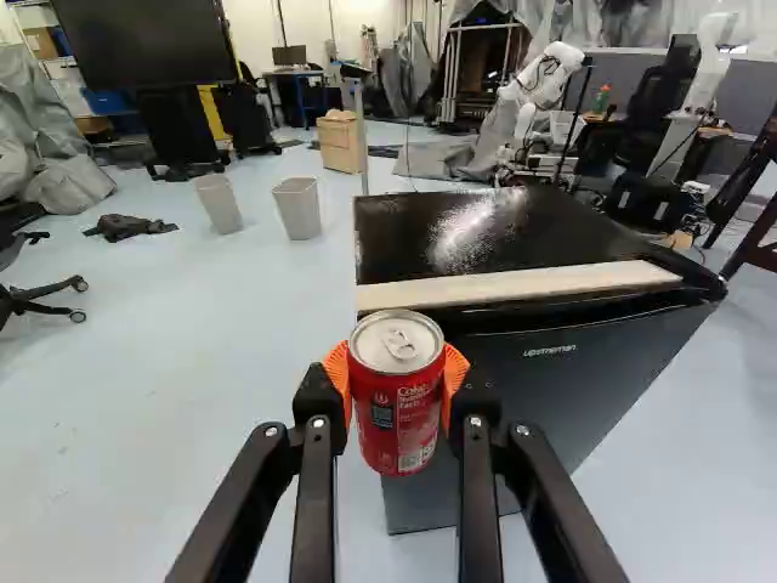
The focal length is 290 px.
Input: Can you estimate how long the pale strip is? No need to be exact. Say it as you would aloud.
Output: Seventeen inches
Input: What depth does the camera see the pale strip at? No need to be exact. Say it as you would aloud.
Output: Fifteen inches
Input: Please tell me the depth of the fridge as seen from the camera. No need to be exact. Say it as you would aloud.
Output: Sixteen inches
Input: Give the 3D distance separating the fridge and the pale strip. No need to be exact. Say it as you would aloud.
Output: Six inches
